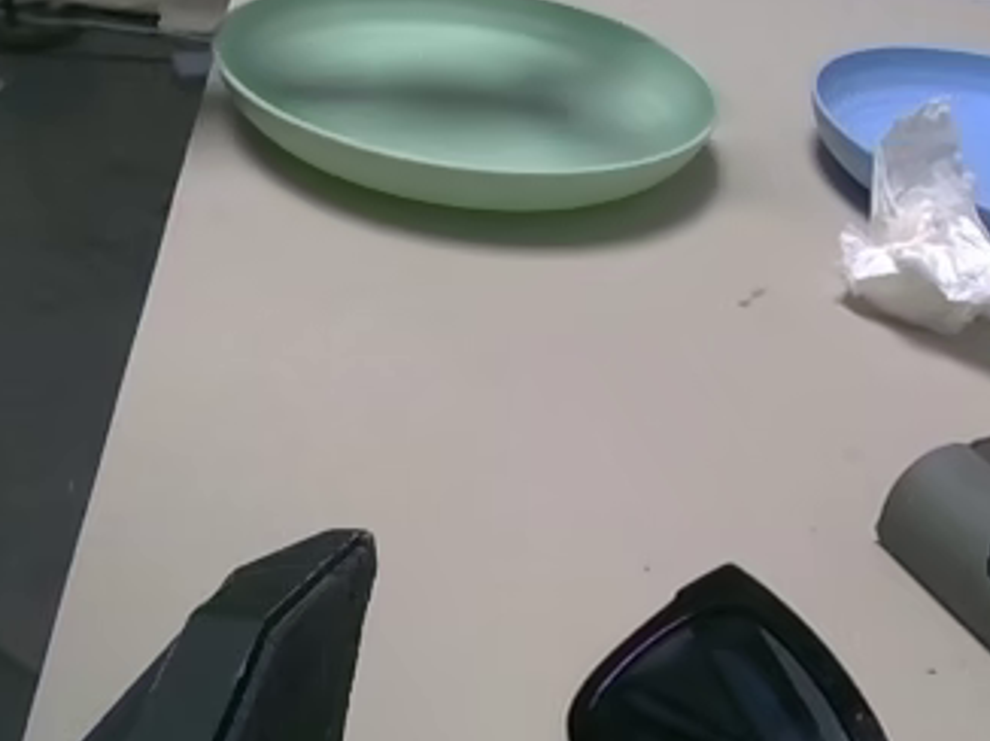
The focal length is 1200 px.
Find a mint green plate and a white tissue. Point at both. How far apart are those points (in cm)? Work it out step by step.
Mint green plate: at (414, 86), depth: about 46.8 cm
White tissue: at (927, 265), depth: about 37.8 cm
Difference in the image plane: about 19.4 cm
Depth difference = 46.8 - 37.8 = 9.0 cm
Total distance = sqrt(difference in the image plane^2 + depth difference^2) = sqrt(19.4^2 + 9.0^2) = 21.4 cm
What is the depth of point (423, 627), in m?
0.246
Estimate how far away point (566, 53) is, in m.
0.519
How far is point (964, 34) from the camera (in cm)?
66.4
